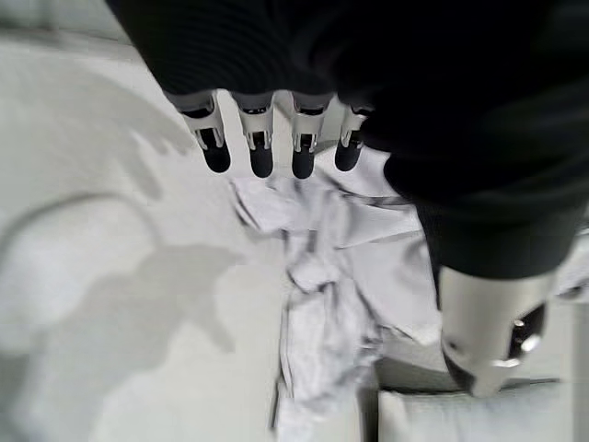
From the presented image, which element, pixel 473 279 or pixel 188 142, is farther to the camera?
pixel 188 142

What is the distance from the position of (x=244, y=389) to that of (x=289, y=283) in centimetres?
17.2

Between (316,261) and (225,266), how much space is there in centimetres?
17.7

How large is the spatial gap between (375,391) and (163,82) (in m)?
0.724

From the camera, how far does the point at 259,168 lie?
195 millimetres

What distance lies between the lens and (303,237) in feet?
1.696

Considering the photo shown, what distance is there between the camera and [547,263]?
2.55 inches

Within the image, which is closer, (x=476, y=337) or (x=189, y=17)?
(x=189, y=17)

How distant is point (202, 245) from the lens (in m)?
0.388

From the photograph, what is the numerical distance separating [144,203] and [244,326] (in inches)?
8.53

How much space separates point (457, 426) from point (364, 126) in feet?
2.305

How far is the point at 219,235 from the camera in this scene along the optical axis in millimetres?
405

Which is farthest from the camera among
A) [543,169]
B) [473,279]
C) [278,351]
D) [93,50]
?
[278,351]

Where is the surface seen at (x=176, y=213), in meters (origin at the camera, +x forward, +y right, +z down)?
(0.367, -0.157, -0.031)

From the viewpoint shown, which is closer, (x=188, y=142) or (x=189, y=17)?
(x=189, y=17)

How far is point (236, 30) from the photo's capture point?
62mm

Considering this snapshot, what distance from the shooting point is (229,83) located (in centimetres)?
8.0

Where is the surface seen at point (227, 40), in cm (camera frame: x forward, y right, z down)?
(6.5, -1.6, -4.4)

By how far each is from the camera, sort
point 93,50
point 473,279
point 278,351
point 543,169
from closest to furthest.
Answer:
point 543,169, point 473,279, point 93,50, point 278,351

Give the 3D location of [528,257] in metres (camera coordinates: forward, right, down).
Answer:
(0.064, 0.051, 0.004)

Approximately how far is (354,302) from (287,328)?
161 millimetres

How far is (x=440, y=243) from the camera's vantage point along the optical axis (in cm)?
7.7

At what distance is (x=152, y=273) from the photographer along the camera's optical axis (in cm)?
34.6
